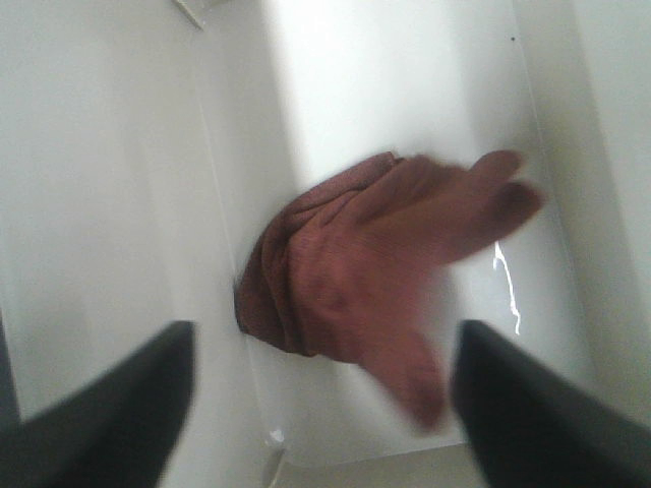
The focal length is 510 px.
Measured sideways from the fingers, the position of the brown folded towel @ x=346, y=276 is 1.7cm right.
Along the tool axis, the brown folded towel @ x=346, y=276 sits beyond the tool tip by 18.5cm.
